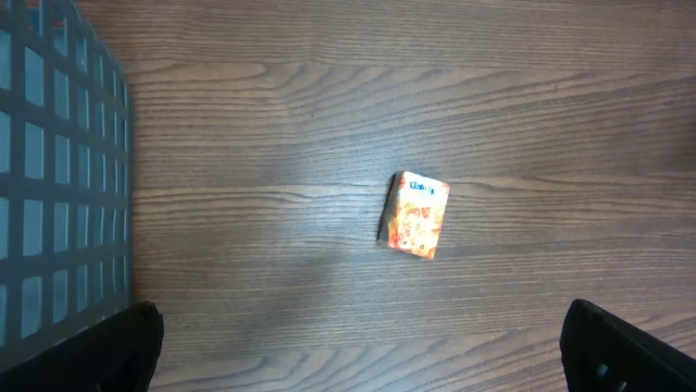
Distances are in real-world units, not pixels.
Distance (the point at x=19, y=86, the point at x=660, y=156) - 578 mm
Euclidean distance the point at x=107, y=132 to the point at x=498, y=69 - 381 mm
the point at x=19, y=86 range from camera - 163 mm
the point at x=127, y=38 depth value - 334 mm
